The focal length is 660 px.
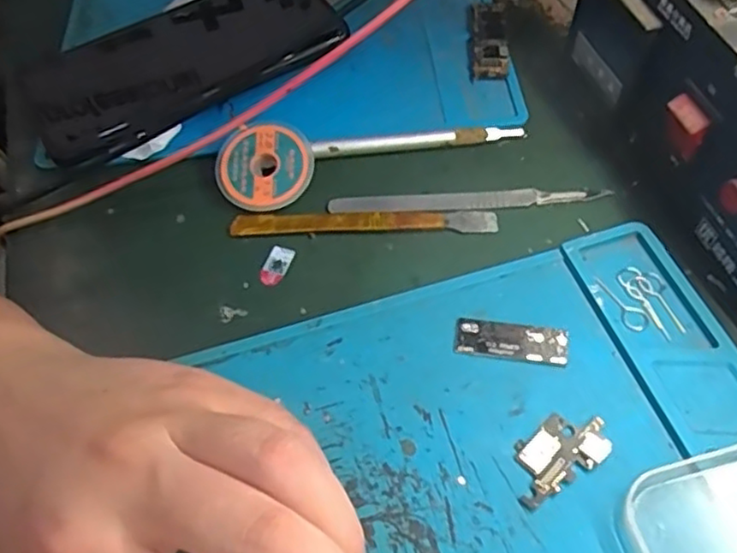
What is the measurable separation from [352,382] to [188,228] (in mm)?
111

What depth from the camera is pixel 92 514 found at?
6.62 inches

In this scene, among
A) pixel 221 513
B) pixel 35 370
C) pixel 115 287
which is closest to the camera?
pixel 221 513

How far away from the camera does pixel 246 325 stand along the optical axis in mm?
275

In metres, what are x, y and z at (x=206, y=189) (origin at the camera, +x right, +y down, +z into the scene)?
(-0.077, -0.041, 0.313)

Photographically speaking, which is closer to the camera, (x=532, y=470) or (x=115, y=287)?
(x=532, y=470)

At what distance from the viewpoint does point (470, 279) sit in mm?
281

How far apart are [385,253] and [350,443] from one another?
8.8 cm

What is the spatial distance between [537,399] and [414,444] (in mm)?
50

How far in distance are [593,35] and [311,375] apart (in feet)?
0.655

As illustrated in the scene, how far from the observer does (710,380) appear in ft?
0.815

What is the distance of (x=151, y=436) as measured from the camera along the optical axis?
0.595 feet

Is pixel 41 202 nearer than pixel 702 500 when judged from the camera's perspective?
No

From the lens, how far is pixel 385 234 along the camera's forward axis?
0.974 ft

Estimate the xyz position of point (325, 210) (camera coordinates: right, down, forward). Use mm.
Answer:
(-20, -31, 305)

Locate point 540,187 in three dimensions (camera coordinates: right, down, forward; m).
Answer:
(0.081, -0.042, 0.308)

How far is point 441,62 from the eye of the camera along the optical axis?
356 millimetres

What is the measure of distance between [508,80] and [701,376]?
0.178 m

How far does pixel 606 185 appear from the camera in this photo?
309 millimetres

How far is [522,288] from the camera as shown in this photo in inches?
10.89

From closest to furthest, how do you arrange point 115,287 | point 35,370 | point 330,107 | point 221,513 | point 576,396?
1. point 221,513
2. point 35,370
3. point 576,396
4. point 115,287
5. point 330,107

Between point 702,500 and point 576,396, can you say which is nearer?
point 702,500

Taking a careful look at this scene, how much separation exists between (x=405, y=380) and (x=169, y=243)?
0.128 m
